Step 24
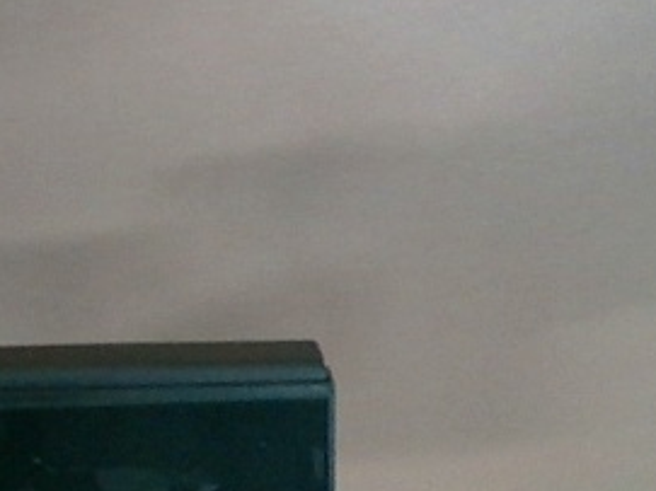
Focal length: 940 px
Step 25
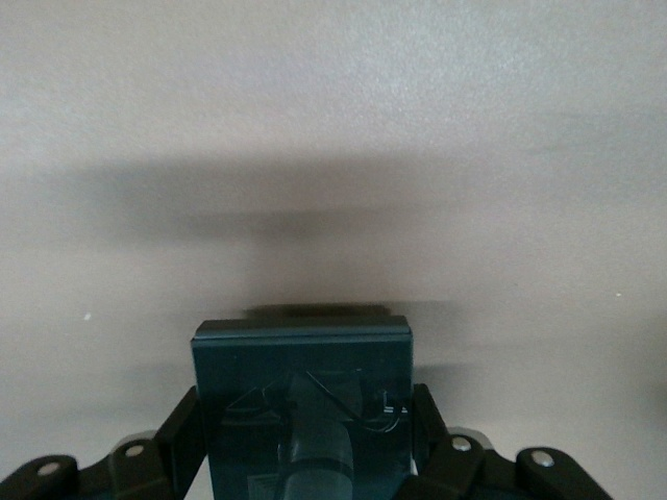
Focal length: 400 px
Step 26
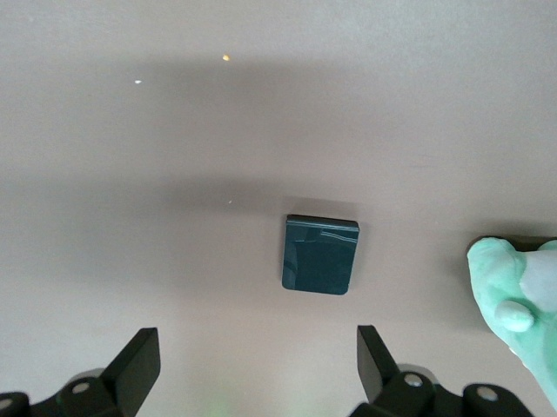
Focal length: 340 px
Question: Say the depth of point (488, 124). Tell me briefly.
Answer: Depth: 28.1 cm.

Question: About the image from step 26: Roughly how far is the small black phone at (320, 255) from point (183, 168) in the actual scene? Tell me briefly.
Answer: Around 16.2 cm, point to point.

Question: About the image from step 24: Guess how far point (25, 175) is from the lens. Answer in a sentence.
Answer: I'd say 19.9 cm.

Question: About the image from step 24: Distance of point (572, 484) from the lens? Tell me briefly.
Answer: Estimated at 26.7 cm.

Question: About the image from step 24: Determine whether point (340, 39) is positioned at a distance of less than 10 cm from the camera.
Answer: No.

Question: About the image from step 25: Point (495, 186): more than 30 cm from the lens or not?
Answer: No.

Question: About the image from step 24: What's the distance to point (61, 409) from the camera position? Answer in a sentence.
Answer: Point (61, 409) sits about 12.7 cm away.

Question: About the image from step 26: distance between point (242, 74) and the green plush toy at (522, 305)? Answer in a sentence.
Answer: It comes to 29.0 cm.

